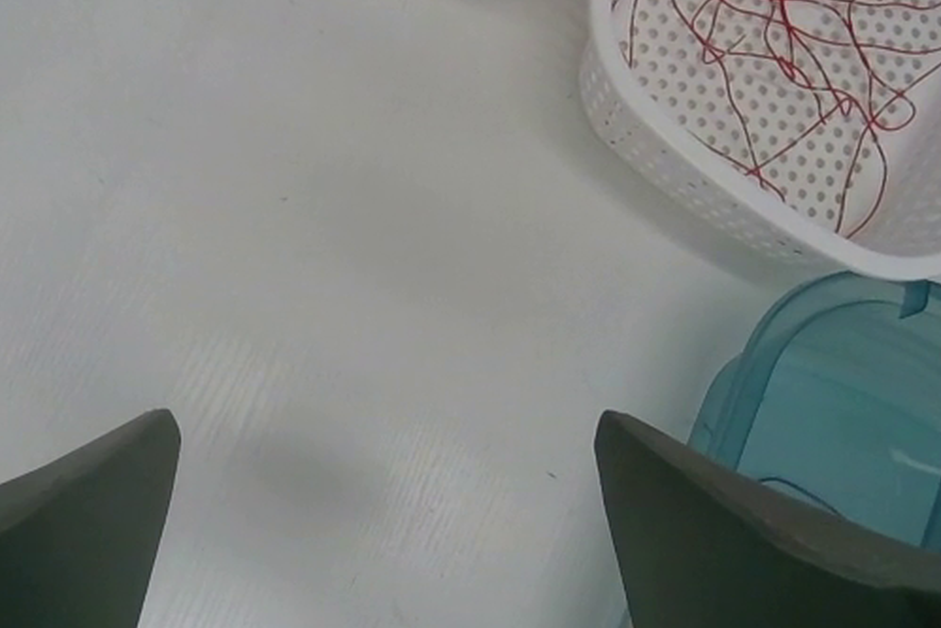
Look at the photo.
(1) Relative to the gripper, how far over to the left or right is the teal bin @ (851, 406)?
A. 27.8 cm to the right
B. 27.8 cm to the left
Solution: A
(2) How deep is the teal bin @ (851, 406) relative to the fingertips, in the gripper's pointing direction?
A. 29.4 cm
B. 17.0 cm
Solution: B
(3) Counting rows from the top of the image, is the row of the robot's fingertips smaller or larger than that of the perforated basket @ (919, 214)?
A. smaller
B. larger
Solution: B
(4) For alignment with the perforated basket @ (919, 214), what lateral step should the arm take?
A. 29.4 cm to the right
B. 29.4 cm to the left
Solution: A
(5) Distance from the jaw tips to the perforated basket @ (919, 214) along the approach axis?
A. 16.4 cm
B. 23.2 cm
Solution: B
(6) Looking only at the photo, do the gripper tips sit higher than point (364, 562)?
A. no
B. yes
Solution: B
